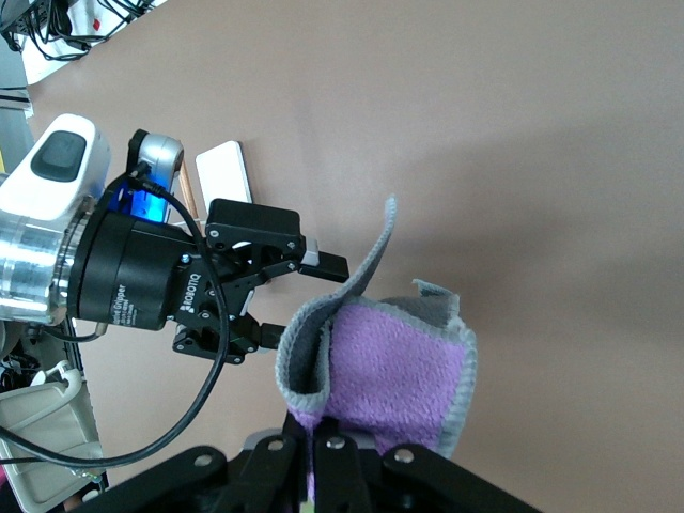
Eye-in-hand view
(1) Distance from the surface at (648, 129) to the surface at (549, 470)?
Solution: Around 38.4 cm.
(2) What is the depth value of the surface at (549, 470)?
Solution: Around 47.9 cm.
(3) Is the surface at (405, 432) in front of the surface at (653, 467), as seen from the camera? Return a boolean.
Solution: True
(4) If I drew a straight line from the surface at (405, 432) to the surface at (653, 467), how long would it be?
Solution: Around 44.6 cm.
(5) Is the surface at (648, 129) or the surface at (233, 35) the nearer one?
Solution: The surface at (648, 129).
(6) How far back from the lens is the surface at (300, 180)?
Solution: Around 60.7 cm.
